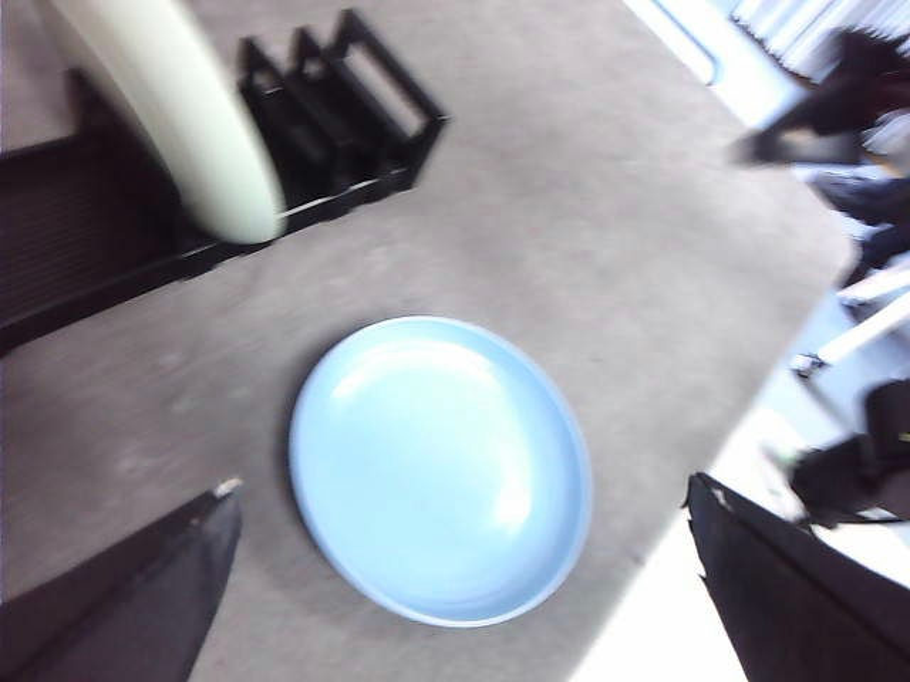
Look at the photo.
What's the remaining forward stroke to the blue plate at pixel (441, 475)? Tell me briefly. Answer: It's 10.2 inches.
State whether the blue plate appears left or right of the gripper. Tell me briefly. Answer: left
Left or right of the gripper: the black rack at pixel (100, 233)? Tell me briefly. Answer: Confirmed: left.
Question for the scene: gripper goes 20 inches ahead in its facing direction — is the black rack still beyond it? Yes or no? Answer: no
